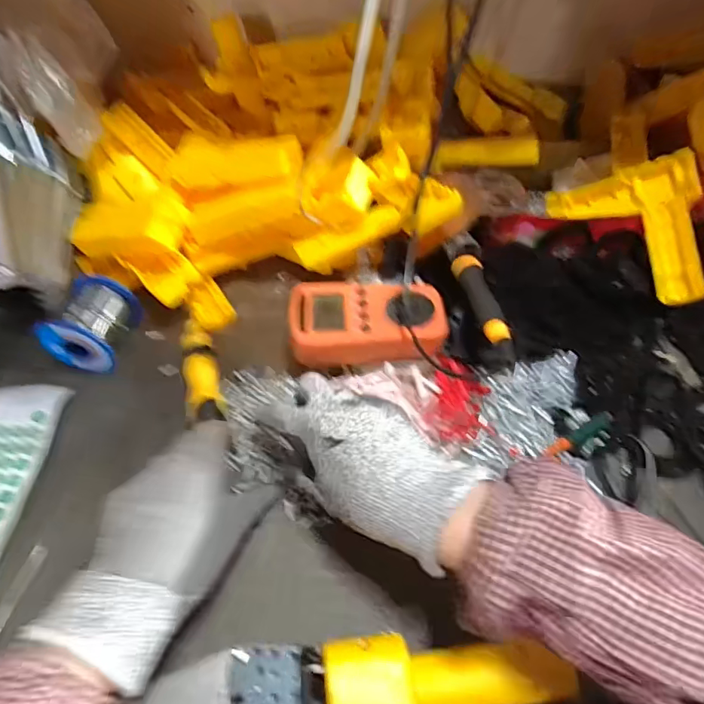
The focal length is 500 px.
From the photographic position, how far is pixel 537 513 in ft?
0.78

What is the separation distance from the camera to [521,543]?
232 millimetres

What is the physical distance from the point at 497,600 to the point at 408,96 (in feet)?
1.51

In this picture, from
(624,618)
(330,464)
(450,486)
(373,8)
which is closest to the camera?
(624,618)

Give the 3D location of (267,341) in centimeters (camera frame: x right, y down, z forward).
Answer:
(-8.1, -1.0, 47.3)

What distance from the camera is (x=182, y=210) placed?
462mm

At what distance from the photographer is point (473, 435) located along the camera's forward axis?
407 mm

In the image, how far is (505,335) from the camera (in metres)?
0.37

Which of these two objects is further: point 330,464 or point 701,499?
point 701,499

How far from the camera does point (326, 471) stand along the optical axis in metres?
0.30

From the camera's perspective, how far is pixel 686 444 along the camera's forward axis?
410 millimetres

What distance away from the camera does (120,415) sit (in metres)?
0.43

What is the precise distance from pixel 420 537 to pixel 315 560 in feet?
0.43

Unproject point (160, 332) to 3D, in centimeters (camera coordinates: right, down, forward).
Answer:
(-18.5, -1.9, 48.0)

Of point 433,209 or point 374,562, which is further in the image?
point 433,209

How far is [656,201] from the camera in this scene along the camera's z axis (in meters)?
0.48

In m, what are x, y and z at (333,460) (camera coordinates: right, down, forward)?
(-0.011, 0.064, 0.295)

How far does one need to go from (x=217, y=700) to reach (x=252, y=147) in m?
0.42

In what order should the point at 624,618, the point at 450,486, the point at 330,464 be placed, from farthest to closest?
the point at 330,464
the point at 450,486
the point at 624,618

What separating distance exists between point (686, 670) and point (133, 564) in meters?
0.27

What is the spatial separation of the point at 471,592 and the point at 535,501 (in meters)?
0.05

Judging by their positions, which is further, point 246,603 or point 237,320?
point 237,320

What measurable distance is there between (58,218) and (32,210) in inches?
1.27
